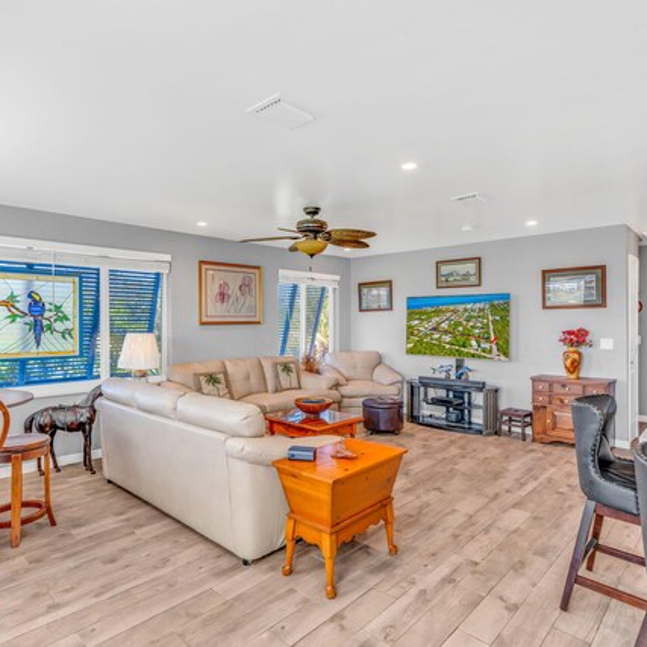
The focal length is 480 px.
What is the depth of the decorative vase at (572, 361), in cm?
538.7
